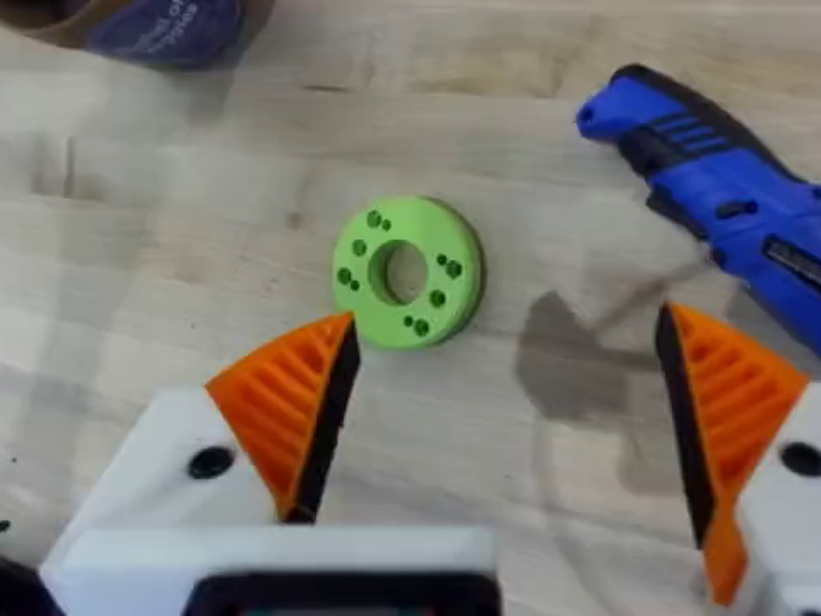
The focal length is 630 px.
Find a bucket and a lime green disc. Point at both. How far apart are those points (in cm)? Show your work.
Bucket: at (159, 33), depth: about 36.5 cm
Lime green disc: at (402, 221), depth: about 35.4 cm
Difference across the image: about 18.2 cm
Depth difference = 36.5 - 35.4 = 1.1 cm
Straight-line distance = sqrt(difference across the image^2 + depth difference^2) = sqrt(18.2^2 + 1.1^2) = 18.2 cm
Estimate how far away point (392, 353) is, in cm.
37.9
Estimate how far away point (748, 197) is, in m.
0.27
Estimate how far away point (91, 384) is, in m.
0.46
